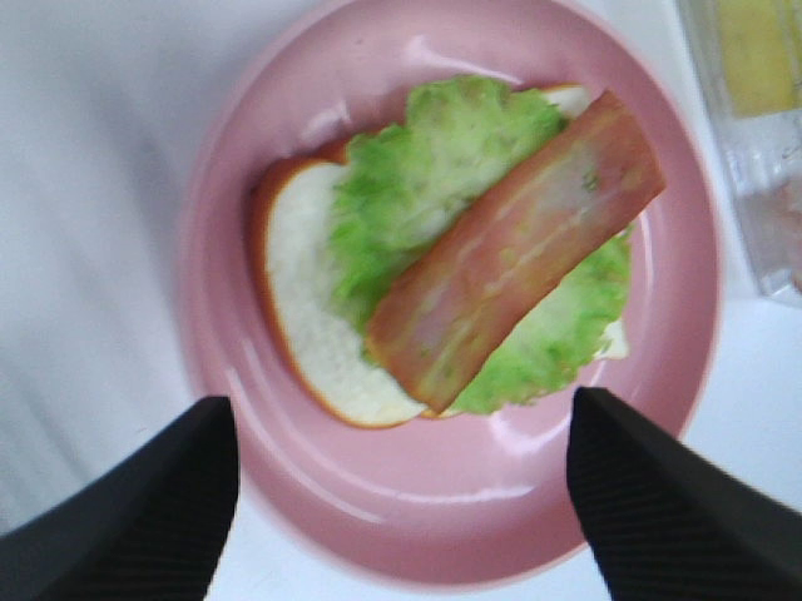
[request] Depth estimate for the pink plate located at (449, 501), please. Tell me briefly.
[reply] 23.7 cm from the camera.
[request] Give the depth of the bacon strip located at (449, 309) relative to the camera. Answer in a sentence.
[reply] That's 20.2 cm.
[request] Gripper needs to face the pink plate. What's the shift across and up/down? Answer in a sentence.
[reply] 2.1 cm to the right and 9.3 cm down should do it.
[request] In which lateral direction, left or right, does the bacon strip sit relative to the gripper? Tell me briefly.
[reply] Right.
